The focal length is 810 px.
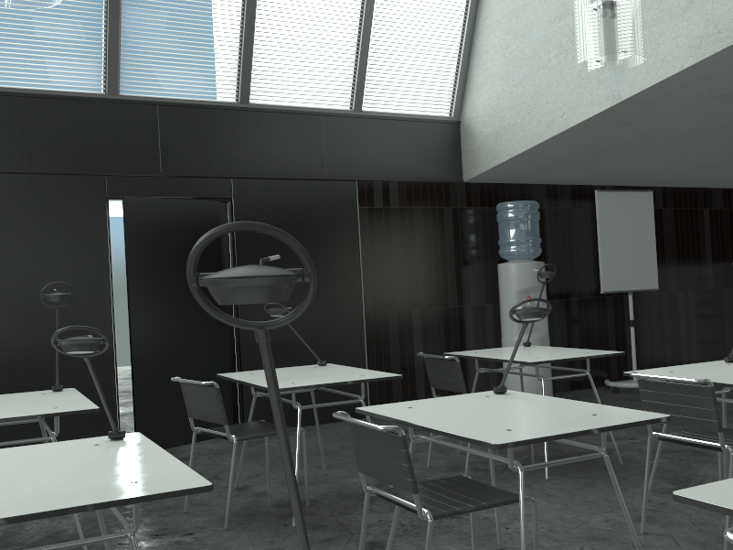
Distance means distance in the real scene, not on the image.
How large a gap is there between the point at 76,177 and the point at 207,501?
8.73 feet

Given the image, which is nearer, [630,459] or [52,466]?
[52,466]

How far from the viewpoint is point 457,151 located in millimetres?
7235

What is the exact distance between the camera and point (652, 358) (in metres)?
8.23

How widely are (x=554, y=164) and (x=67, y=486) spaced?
224 inches

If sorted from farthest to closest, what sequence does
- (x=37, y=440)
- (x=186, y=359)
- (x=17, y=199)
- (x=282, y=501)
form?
1. (x=186, y=359)
2. (x=17, y=199)
3. (x=282, y=501)
4. (x=37, y=440)

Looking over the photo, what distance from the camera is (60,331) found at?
215 cm

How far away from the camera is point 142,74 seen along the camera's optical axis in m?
5.98

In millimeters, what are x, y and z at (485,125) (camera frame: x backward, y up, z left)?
(-6935, 1276, -1022)

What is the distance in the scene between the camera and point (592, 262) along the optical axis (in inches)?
311

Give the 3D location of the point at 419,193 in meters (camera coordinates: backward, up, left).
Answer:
(-7.02, 0.71, -0.46)

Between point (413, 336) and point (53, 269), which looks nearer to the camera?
point (53, 269)

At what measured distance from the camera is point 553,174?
7341mm

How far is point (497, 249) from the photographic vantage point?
738cm

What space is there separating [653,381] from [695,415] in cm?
22

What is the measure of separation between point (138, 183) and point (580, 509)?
385 centimetres

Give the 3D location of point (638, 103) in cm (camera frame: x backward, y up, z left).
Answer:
(-564, 119, -190)

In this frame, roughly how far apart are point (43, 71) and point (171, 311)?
74.4 inches

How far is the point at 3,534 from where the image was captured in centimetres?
391

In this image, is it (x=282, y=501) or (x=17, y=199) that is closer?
(x=282, y=501)

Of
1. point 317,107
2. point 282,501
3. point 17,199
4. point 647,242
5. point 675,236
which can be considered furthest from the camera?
point 675,236

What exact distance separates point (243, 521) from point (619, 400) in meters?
4.19

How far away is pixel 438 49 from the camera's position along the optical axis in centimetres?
702
